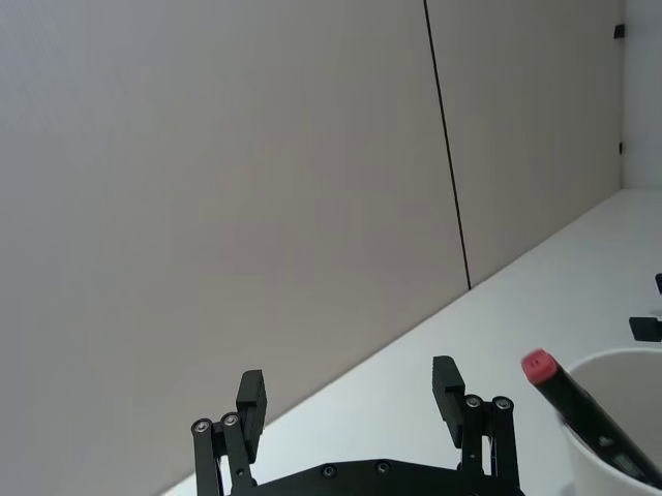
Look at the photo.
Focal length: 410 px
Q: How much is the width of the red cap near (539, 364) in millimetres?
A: 14
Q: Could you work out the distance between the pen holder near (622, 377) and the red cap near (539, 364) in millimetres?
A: 80
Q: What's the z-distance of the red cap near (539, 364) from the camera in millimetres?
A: 176
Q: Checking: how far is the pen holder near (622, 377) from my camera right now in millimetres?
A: 217
